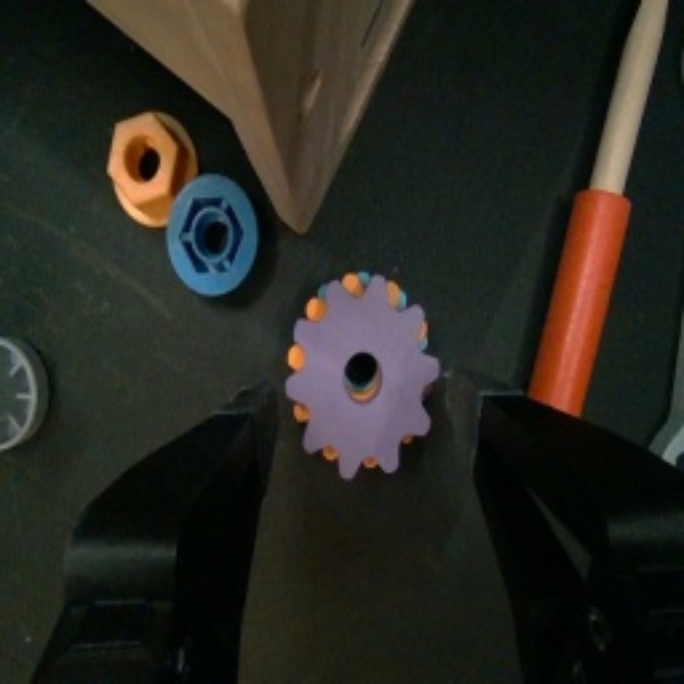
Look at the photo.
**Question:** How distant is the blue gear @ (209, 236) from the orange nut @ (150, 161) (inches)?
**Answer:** 1.3

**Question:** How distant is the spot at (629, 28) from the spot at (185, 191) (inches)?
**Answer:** 7.3

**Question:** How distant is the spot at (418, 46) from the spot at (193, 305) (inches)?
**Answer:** 4.8

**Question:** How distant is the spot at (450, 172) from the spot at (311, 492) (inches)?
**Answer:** 4.5

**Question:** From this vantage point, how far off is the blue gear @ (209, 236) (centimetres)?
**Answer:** 16.5

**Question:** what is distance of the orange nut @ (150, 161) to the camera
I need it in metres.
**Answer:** 0.165

